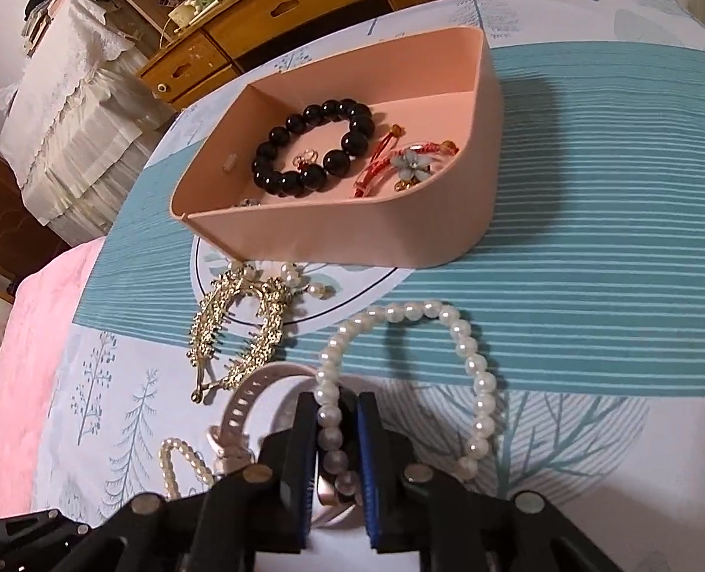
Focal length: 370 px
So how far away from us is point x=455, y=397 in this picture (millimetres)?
roughly 120 mm
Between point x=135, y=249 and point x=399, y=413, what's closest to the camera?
point x=399, y=413
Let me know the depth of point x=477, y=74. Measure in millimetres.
roughly 125 mm
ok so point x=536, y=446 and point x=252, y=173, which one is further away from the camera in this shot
point x=252, y=173
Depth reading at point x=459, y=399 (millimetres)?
roughly 119 mm
